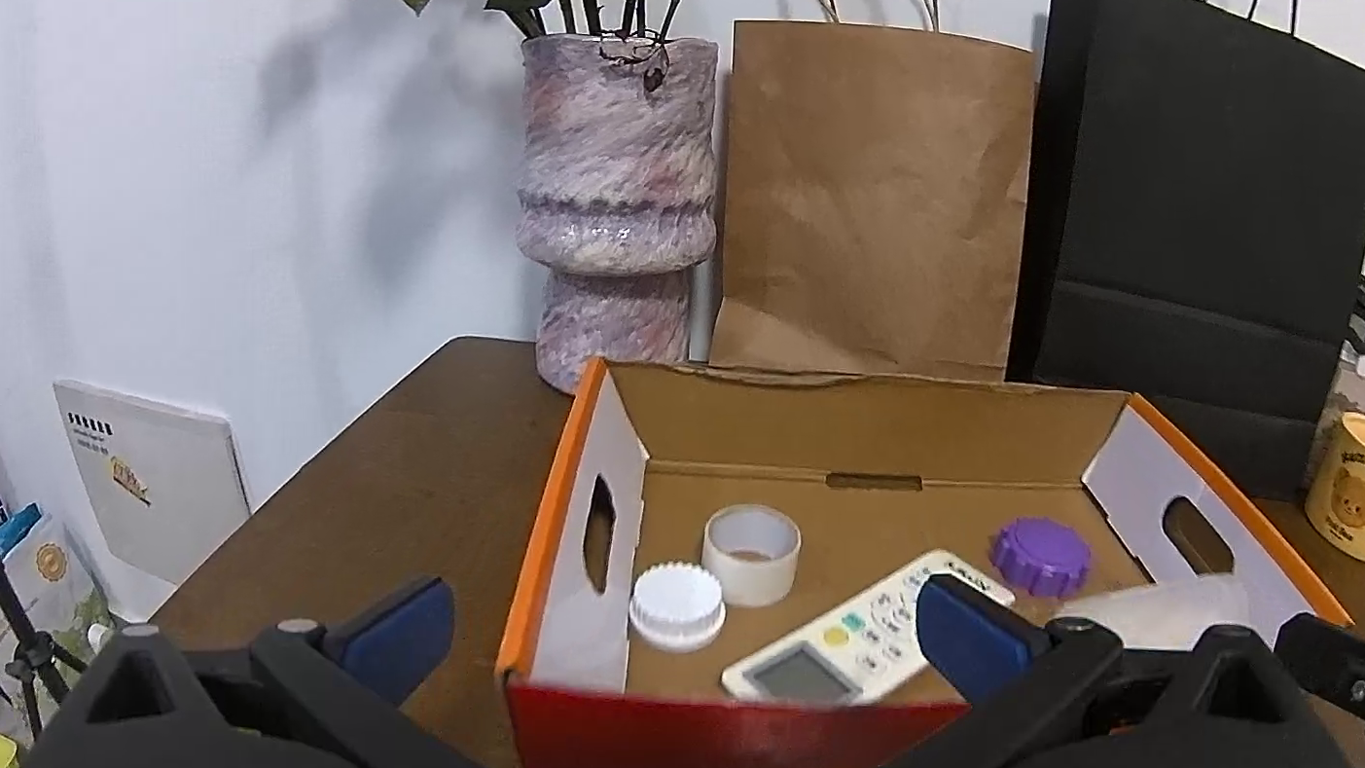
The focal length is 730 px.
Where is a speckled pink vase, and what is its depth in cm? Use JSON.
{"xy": [618, 185], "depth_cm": 41.0}
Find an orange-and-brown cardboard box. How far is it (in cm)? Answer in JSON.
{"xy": [887, 471], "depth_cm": 41.5}
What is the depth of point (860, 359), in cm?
48.0
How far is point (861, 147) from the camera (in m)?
0.439
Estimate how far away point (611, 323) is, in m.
0.467
